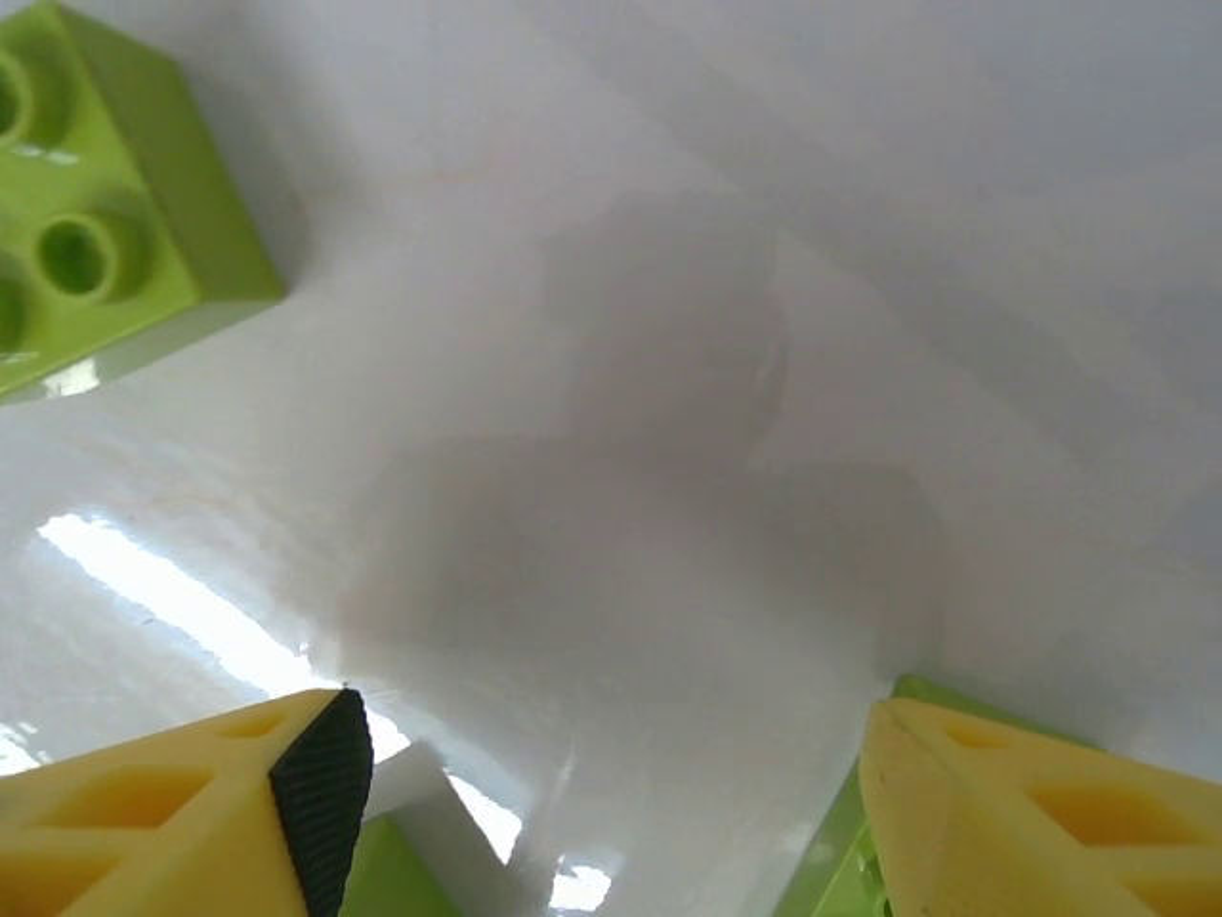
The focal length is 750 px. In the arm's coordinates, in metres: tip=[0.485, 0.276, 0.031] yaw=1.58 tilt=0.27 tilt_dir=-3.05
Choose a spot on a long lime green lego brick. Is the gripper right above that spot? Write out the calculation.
Long lime green lego brick: at (837, 879)
Spot straight below the gripper: (619, 684)
Gap right in the image ≈ 0.031 m
Gap up in the image ≈ -0.029 m
Image right, in the arm's axes = (cos(yaw), sin(yaw)) = (cos(1.58), sin(1.58)) = (-0.009, 1.000)
Image up, in the arm's axes = (-sin(yaw), cos(yaw)) = (-1.000, -0.009)
Move = gap right · image right + gap up · image up = 0.031 · (-0.009, 1.000) + (-0.029) · (-1.000, -0.009) = (0.029, 0.031) m
New position = tip + move = (0.485, 0.276) + (0.029, 0.031) = (0.514, 0.307) m
Distance to move = √(0.029² + 0.031²) = 0.042 m
Lined up (within 0.02 m)? 0.042 ≥ 0.02, so no
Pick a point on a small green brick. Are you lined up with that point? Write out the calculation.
Small green brick: at (134, 253)
Spot straight below the gripper: (619, 684)
Gap right in the image ≈ -0.049 m
Gap up in the image ≈ 0.056 m
Image right, in the arm's axes = (cos(yaw), sin(yaw)) = (cos(1.58), sin(1.58)) = (-0.009, 1.000)
Image up, in the arm's axes = (-sin(yaw), cos(yaw)) = (-1.000, -0.009)
Move = gap right · image right + gap up · image up = -0.049 · (-0.009, 1.000) + 0.056 · (-1.000, -0.009) = (-0.056, -0.050) m
New position = tip + move = (0.485, 0.276) + (-0.056, -0.050) = (0.429, 0.226) m
Distance to move = √((-0.056)² + (-0.050)²) = 0.075 m
Lined up (within 0.02 m)? 0.075 ≥ 0.02, so no
